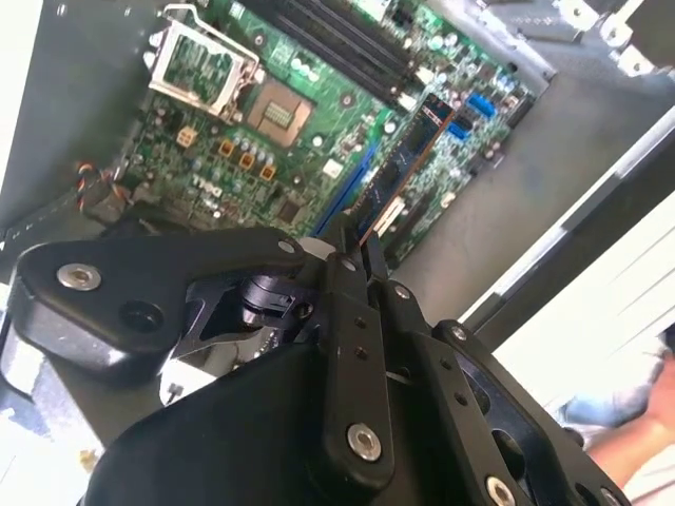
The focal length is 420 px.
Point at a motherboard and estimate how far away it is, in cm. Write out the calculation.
Pixel: (275, 113)
Edge pixels: (149, 87), (500, 151)
Apparent span = √((500 - 149)² + (151 - 87)²) = 357 px
Real span ≈ 26.6 cm
Distance from the camera = focal length · real span / apparent span = 420 · 26.6 / 357 = 31.3 cm
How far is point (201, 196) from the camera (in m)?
0.356
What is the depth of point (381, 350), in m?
0.086
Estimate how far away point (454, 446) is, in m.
0.068
